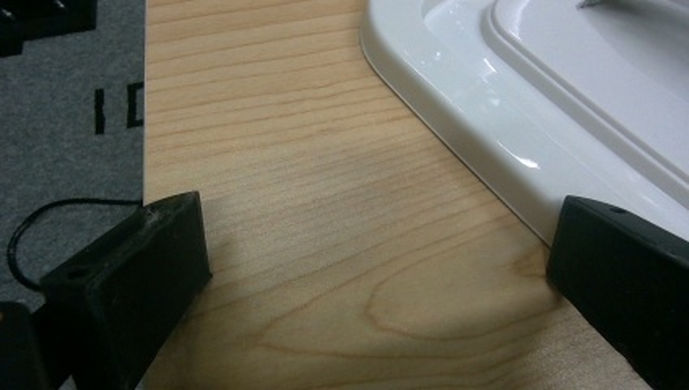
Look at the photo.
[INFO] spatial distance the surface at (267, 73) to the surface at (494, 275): 10.1 centimeters
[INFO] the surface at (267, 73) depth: 12.8 centimeters
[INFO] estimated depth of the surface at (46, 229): 71.5 centimeters
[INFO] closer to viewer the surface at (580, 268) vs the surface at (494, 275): The surface at (580, 268)
